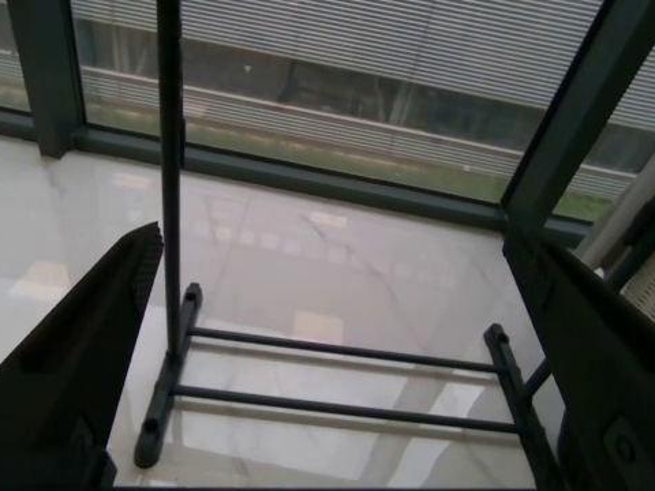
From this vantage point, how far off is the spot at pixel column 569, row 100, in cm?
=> Roughly 123.3 cm.
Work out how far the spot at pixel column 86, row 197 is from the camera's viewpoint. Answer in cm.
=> Roughly 108.6 cm.
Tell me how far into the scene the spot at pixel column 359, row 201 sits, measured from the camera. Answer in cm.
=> Roughly 132.9 cm.
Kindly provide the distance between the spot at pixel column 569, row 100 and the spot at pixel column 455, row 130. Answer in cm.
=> Roughly 29.5 cm.
